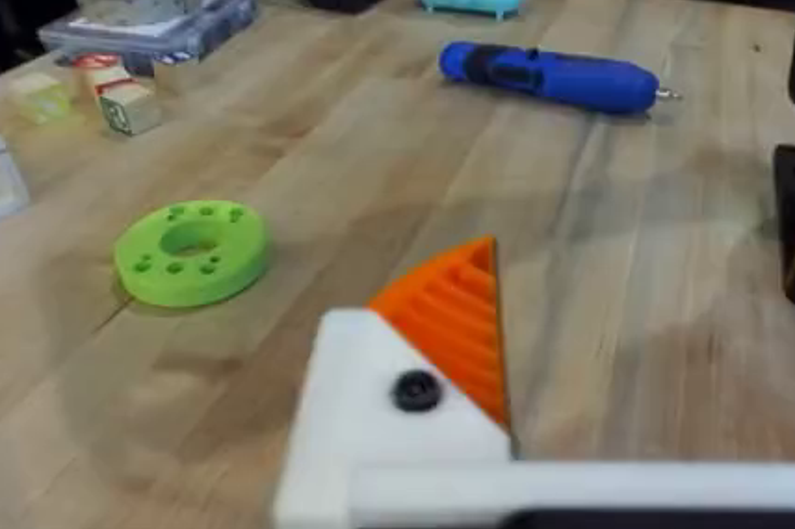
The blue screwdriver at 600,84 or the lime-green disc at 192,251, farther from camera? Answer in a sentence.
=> Comparing the blue screwdriver at 600,84 with the lime-green disc at 192,251, the object at greater depth is the blue screwdriver.
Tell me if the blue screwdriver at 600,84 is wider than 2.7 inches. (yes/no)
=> No
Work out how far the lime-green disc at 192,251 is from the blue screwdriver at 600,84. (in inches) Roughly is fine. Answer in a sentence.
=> The blue screwdriver at 600,84 lies at a distance from the lime-green disc at 192,251 of about 14 inches.
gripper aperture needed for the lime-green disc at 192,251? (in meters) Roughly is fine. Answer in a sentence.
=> The lime-green disc at 192,251 is approximately 0.09 meters in width.
